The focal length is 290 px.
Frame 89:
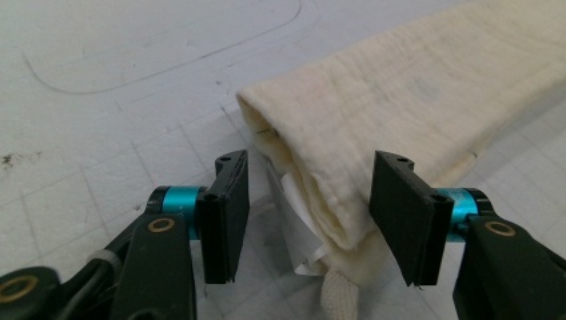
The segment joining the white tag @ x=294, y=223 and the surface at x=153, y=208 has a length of 0.039 meters.
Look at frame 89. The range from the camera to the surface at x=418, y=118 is 0.108 meters.
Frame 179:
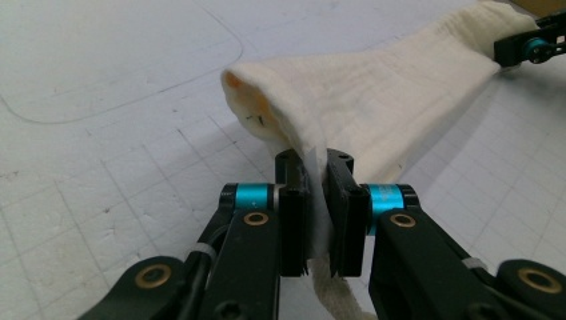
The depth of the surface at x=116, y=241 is 0.118 meters.
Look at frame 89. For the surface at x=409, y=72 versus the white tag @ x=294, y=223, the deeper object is the surface at x=409, y=72.
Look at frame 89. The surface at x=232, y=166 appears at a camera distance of 0.083 meters.
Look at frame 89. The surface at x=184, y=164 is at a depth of 0.115 meters.
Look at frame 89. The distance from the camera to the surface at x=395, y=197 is 0.077 meters.
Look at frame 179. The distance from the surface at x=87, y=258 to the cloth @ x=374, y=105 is 0.169 meters.
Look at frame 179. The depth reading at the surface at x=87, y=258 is 0.113 meters.
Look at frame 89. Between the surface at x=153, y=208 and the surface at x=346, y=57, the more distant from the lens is the surface at x=346, y=57.
